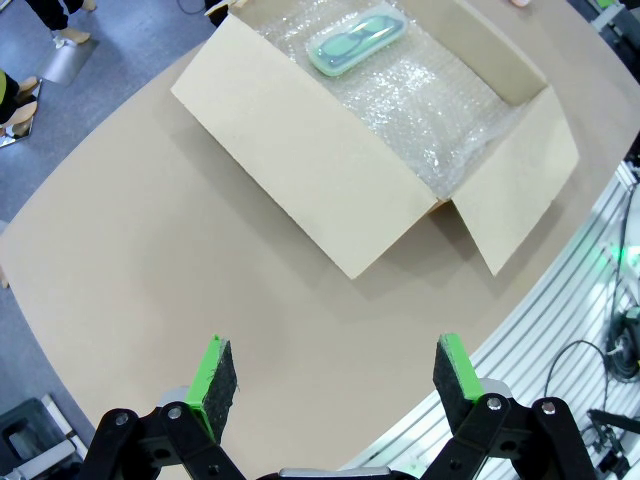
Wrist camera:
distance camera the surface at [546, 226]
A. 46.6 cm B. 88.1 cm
A. 46.6 cm
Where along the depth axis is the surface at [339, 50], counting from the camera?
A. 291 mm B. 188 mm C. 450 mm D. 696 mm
C. 450 mm
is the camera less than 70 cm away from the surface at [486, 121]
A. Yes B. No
A. Yes
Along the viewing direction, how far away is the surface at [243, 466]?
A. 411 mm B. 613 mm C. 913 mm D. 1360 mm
A. 411 mm
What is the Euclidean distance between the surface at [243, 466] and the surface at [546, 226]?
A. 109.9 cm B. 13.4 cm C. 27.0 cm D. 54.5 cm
D. 54.5 cm
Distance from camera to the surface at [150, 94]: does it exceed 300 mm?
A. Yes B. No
A. Yes
